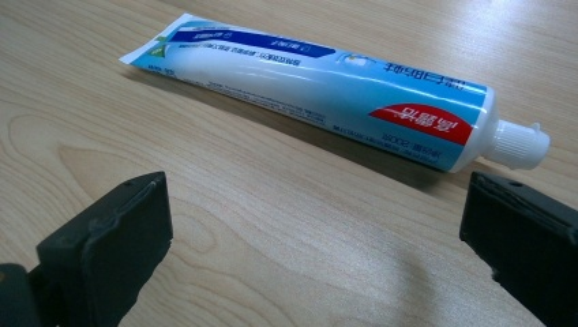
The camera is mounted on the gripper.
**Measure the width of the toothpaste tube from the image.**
Something like 3.6 cm.

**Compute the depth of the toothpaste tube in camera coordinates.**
The depth is 13.0 cm.

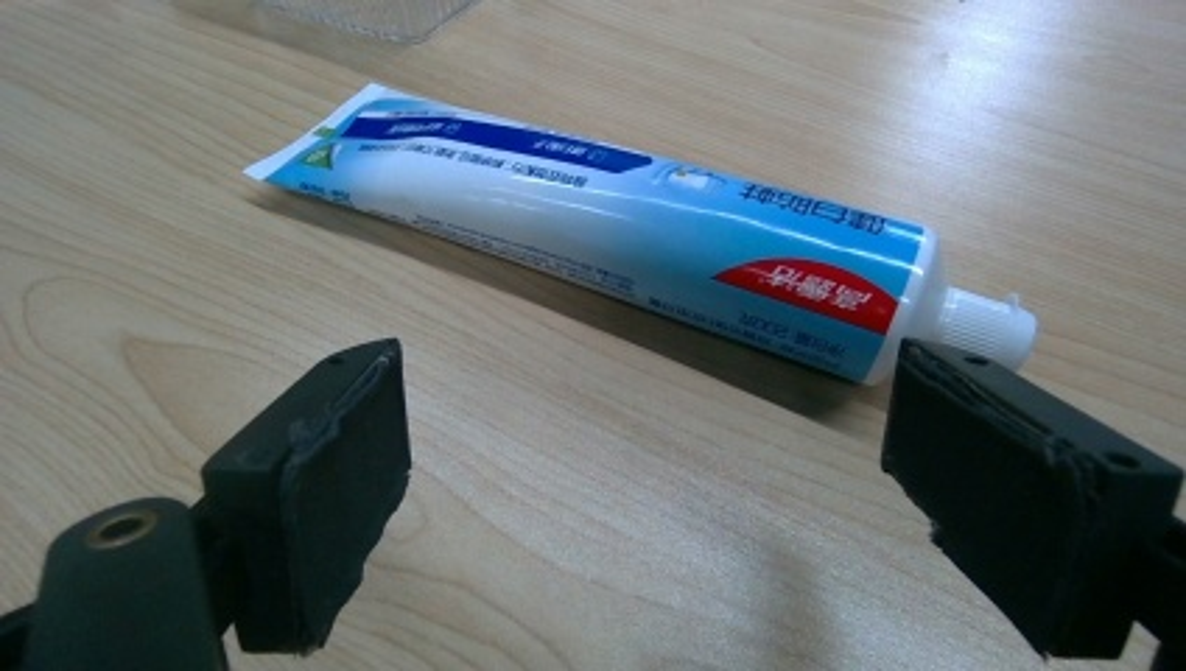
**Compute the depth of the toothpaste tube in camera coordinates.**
The depth is 14.5 cm.

